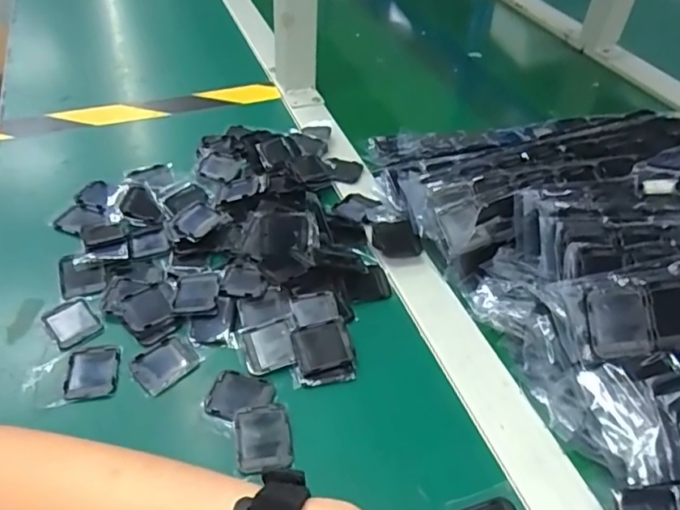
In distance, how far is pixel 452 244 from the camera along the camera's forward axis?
0.43 m

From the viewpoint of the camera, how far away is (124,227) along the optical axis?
46.9 cm

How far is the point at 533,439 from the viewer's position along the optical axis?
1.158 feet

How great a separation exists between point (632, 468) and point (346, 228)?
0.26 meters

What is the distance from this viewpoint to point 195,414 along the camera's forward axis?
34.8cm

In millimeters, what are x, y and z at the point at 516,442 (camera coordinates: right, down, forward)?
(109, 116, 350)

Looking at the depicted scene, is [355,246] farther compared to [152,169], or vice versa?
[152,169]

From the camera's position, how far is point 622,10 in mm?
751

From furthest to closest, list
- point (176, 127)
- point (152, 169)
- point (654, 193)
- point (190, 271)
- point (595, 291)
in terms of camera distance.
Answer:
point (176, 127)
point (152, 169)
point (190, 271)
point (654, 193)
point (595, 291)

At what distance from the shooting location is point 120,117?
0.62 meters

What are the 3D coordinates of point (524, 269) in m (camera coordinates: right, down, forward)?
(0.124, 0.010, 0.381)

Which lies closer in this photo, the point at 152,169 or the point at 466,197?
the point at 466,197

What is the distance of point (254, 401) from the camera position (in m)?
0.35

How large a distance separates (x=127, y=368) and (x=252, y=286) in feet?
0.34

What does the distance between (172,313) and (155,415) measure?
2.97 inches

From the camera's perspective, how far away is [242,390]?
14.22 inches

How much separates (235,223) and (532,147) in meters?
0.27

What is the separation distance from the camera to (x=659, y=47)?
774mm

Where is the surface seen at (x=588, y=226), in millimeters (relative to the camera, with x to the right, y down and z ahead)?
(154, -18, 353)

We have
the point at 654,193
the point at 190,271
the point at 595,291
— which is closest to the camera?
the point at 595,291

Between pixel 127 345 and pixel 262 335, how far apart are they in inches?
3.72
